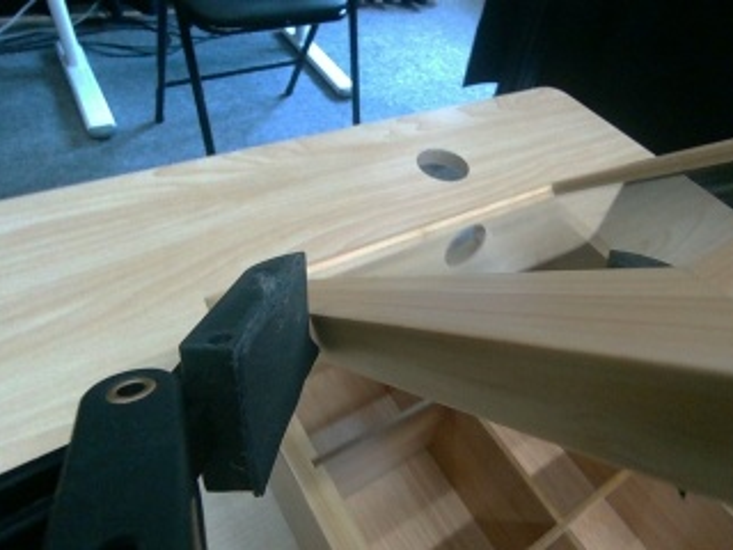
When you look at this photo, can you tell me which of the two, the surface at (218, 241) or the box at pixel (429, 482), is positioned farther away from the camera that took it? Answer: Farther: the surface at (218, 241)
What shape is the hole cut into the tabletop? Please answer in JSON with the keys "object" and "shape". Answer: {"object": "hole in the tabletop", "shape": "round"}
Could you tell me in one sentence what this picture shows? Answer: A black gripper is up close to a wooden box with divided compartments on a light wood-grain table, with a dark chair on a bluish carpet behind it.
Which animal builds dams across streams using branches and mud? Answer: The beaver
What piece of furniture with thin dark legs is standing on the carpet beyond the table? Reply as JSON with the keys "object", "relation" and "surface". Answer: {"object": "chair", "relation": "on", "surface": "carpet"}
